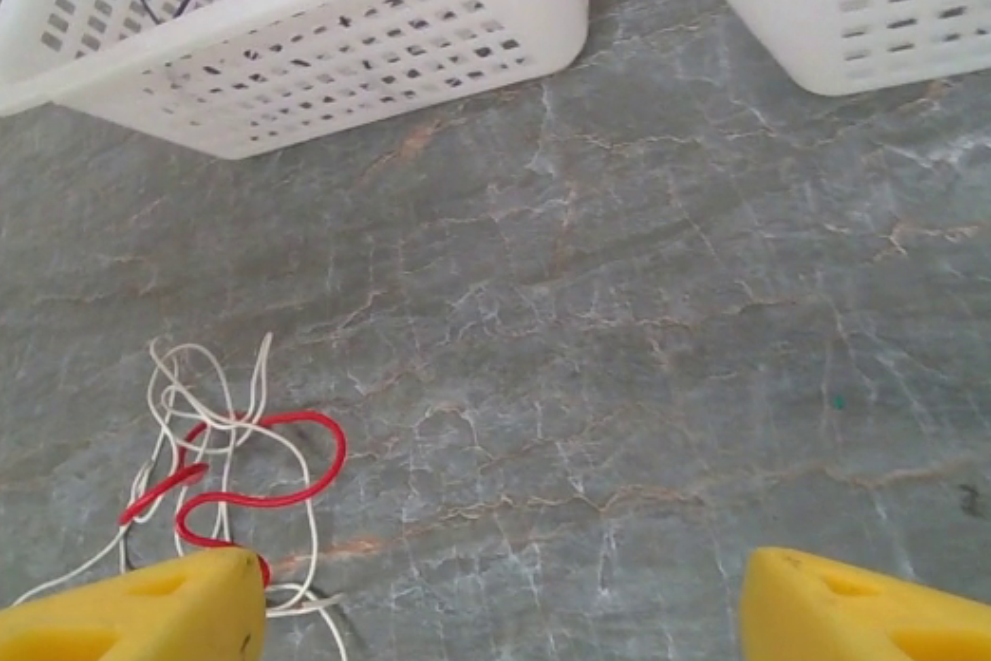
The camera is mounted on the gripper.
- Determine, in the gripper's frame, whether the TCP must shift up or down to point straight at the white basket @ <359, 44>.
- up
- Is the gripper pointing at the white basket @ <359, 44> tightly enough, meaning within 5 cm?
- no
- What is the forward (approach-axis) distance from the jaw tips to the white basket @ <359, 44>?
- 20.4 cm
